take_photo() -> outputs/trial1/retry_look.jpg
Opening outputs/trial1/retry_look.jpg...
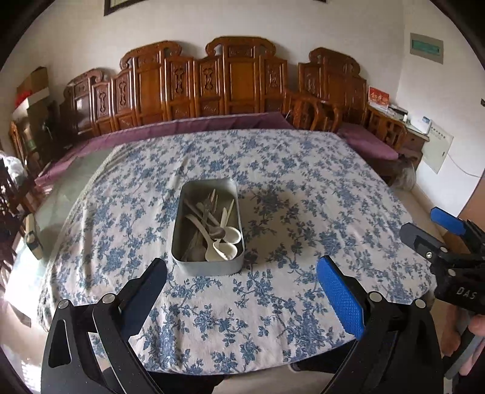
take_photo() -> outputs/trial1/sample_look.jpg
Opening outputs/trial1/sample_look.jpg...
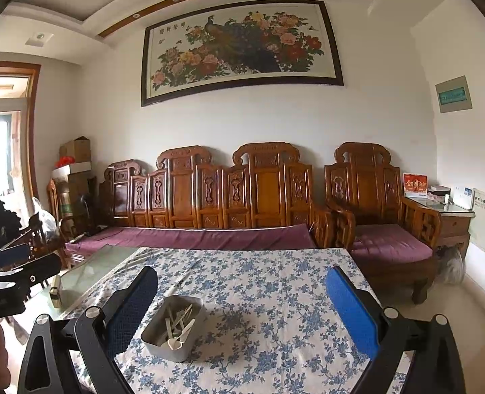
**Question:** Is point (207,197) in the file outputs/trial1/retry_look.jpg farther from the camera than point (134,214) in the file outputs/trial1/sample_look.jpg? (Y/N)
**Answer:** N

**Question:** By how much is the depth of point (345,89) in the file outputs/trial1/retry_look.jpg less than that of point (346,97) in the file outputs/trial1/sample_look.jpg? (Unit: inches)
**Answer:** 8.9 in

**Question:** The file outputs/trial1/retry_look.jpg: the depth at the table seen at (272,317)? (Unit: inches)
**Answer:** 10.1 in

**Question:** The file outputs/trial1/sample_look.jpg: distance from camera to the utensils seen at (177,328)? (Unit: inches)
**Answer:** 18.3 in

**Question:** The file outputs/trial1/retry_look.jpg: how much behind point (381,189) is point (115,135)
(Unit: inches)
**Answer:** 23.6 in

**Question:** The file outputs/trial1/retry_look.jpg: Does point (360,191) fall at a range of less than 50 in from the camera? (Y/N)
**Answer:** Y

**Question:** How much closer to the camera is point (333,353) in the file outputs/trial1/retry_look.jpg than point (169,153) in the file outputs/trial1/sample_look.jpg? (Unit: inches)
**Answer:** 59.0 in

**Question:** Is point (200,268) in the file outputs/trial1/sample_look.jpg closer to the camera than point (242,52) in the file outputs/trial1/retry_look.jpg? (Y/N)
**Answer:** Y

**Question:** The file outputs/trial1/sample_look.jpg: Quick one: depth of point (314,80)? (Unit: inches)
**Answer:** 56.3 in

